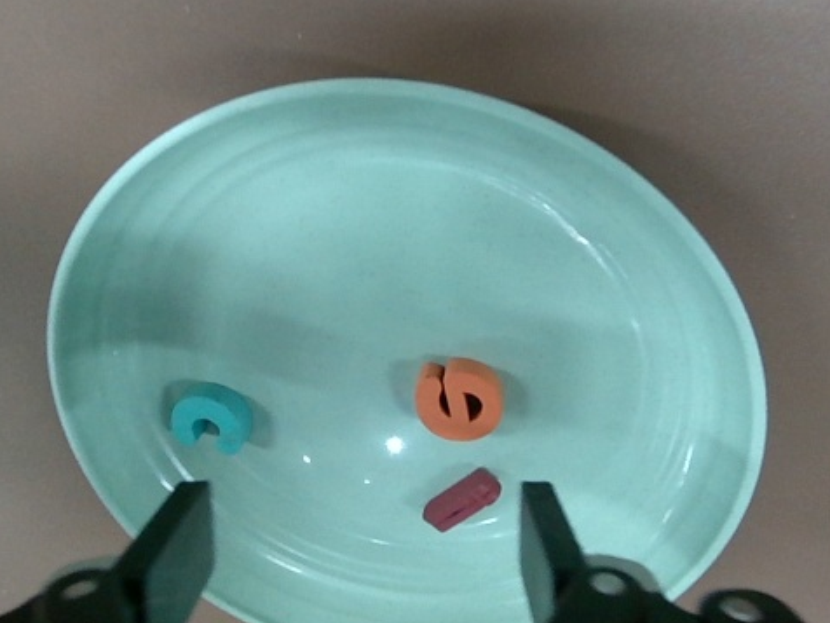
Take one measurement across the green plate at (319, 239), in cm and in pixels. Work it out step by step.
Actual span ≈ 19.0 cm
Edges: (50, 363), (761, 377)
Apparent span = √((761 − 50)² + (377 − 363)²) = 711 px
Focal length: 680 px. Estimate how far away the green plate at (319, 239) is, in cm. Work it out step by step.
Depth = focal length × actual span / apparent span = 680 × 19.0 / 711 = 18.2 cm
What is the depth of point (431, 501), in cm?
22.1
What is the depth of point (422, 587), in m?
0.233
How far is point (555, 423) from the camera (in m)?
0.204
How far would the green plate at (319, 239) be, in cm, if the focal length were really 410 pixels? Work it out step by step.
Depth = focal length × actual span / apparent span = 410 × 19.0 / 711 = 11.0 cm
